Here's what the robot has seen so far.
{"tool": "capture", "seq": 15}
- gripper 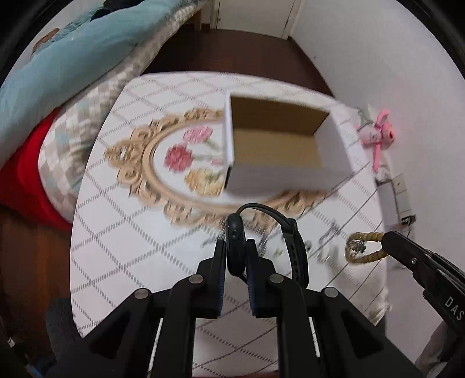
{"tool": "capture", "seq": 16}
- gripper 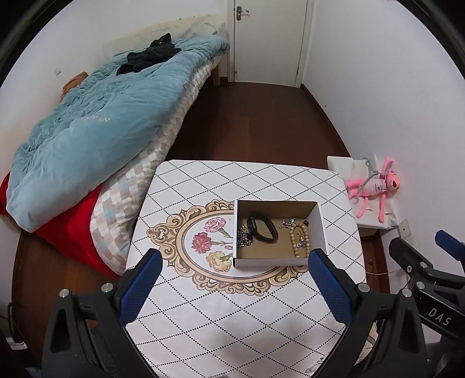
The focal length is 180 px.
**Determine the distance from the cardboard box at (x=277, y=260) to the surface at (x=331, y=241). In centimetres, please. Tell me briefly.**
~17.4 cm

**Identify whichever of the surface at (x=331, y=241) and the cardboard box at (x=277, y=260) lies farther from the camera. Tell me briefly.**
The surface at (x=331, y=241), I'd say.

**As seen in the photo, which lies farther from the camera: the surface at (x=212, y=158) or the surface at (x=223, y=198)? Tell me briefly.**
Looks like the surface at (x=212, y=158).

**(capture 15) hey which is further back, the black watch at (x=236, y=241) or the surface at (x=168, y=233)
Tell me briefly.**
It's the surface at (x=168, y=233).

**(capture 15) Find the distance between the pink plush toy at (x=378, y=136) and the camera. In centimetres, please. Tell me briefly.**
It's roughly 59.1 cm from the lens.

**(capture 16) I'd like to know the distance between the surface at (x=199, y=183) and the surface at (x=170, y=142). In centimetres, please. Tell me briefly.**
Just about 26.3 cm.

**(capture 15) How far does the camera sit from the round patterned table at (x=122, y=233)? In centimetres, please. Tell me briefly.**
Depth: 20.2 cm.

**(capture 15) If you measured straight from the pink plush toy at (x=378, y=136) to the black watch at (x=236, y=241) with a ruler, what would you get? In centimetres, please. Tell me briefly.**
Roughly 88.1 cm.

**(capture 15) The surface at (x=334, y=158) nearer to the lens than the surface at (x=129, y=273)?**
no

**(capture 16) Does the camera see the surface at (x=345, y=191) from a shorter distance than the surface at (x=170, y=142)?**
yes

